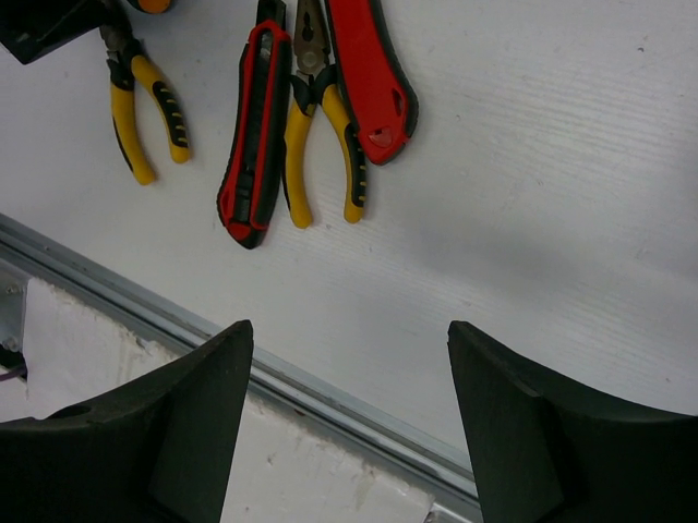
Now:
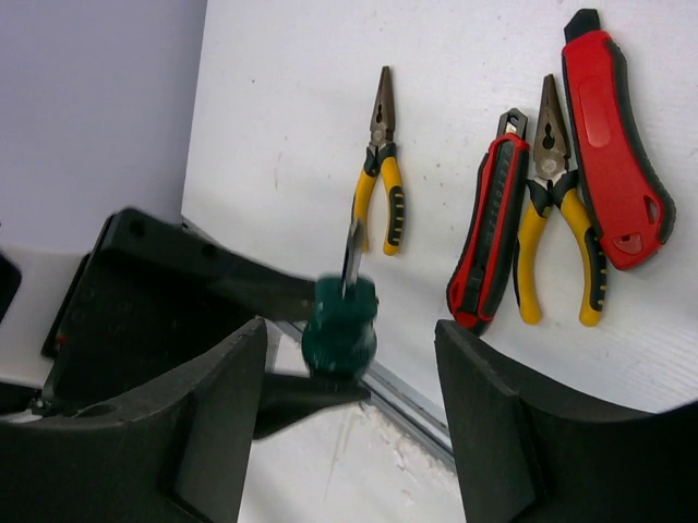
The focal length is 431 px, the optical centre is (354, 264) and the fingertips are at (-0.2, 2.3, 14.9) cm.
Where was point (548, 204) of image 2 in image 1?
[310, 101]
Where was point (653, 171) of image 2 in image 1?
[400, 66]
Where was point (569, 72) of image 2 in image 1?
out of view
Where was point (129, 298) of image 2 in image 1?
out of view
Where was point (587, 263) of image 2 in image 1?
[348, 160]
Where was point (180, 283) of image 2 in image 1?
out of view
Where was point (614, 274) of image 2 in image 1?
[371, 169]
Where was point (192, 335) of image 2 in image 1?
out of view
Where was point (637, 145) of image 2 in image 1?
[386, 39]
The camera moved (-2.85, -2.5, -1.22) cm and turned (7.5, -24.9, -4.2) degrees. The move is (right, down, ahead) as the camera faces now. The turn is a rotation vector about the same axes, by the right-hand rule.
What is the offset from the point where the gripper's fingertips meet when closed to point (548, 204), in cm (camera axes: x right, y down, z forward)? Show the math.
In image 1: (310, 101)
Lens distortion: small
Corrected for the turn = (310, 101) rotated by (-7.5, 24.9, 4.2) degrees = (512, 160)
Disparity in y = 160 − 204 = -44 px
Pixels from centre = 160 − 264 = -104 px
Depth = (focal length × move down − pixels from centre × move ahead) ÷ disparity = (431 × (-2.5) − (-104) × (-1.22)) ÷ (-44) = (-1077.5 − 126.88) ÷ (-44) = -1204.38 ÷ (-44) = 27.4 cm
Right of the camera = (x − centre x) × depth ÷ focal length = (548 − 354) × 27.4 ÷ 431 = 12.3 cm
Down from the camera = (y − centre y) × depth ÷ focal length = (204 − 264) × 27.4 ÷ 431 = -3.8 cm
From the fingertips = (right, down, depth) − fingertips = (12.3, -3.8, 27.4) − (-0.2, 2.3, 14.9) = (12.5, -6.1, 12.5) cm
Between the fingers? no
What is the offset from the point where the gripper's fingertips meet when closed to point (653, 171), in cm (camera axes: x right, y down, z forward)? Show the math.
In image 1: (400, 66)
Lens distortion: small
Corrected for the turn = (400, 66) rotated by (-7.5, 24.9, 4.2) degrees = (619, 117)
Disparity in y = 117 − 171 = -54 px
Pixels from centre = 117 − 264 = -147 px
Depth = (focal length × move down − pixels from centre × move ahead) ÷ disparity = (431 × (-2.5) − (-147) × (-1.22)) ÷ (-54) = (-1077.5 − 179.34) ÷ (-54) = -1256.84 ÷ (-54) = 23.3 cm
Right of the camera ≈ 16.5 cm
Down from the camera ≈ -5.1 cm
From the fingertips = (right, down, depth) − fingertips = (16.5, -5.1, 23.3) − (-0.2, 2.3, 14.9) = (16.7, -7.4, 8.4) cm
Between the fingers? no
